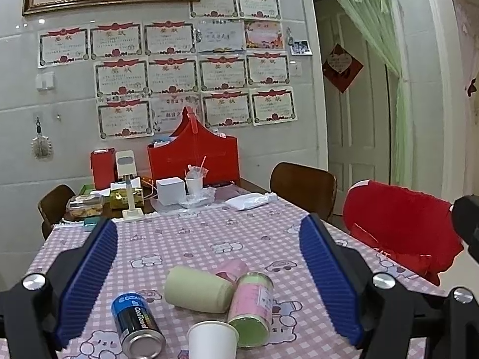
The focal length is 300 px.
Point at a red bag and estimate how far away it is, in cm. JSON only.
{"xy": [193, 157], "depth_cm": 139.1}
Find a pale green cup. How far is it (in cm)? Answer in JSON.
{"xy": [198, 289], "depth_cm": 47.4}
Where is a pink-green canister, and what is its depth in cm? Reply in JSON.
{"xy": [251, 309], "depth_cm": 39.5}
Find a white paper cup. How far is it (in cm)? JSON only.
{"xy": [213, 356], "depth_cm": 31.5}
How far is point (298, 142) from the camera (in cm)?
178.0
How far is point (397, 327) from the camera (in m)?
0.06
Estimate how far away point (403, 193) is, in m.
0.76
